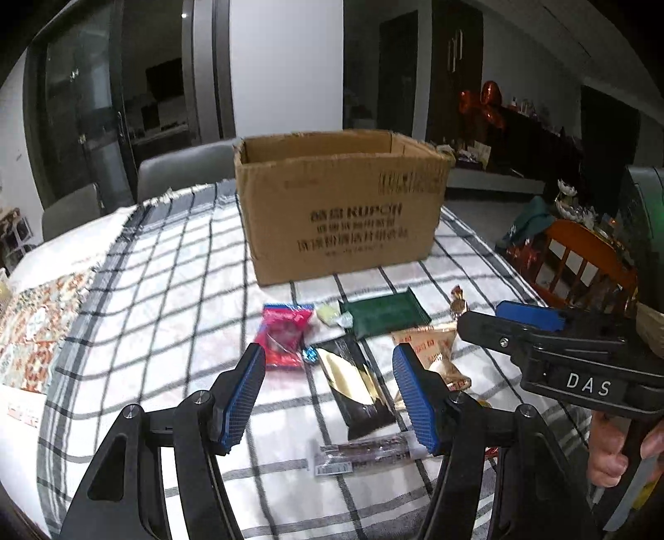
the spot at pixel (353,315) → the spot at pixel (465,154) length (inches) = 100.3
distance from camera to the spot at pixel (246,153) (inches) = 12.0
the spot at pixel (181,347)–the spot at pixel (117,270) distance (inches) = 9.9
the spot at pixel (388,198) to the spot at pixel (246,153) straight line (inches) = 8.0
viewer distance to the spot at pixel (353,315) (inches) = 10.2
